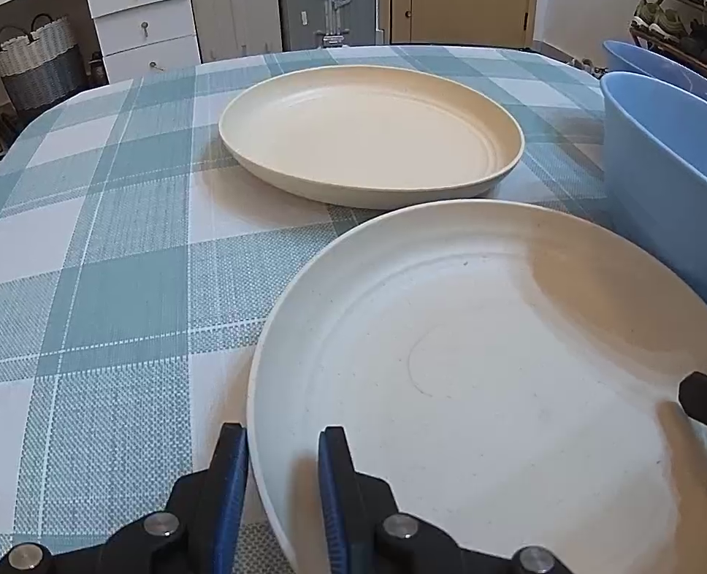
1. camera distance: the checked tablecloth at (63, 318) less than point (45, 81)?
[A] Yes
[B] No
[A] Yes
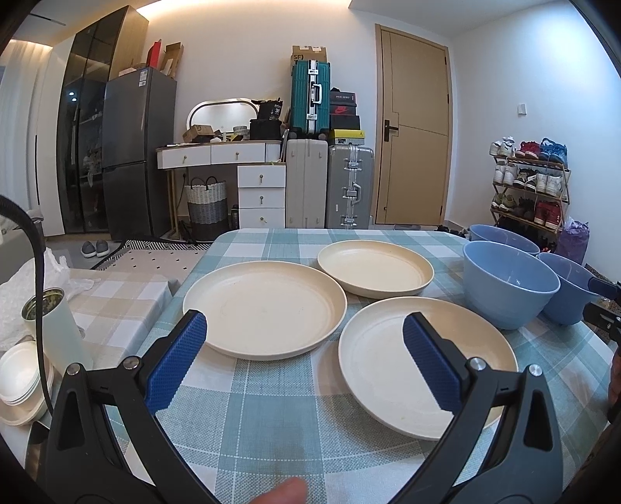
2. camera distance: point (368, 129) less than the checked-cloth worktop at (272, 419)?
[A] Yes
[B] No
[B] No
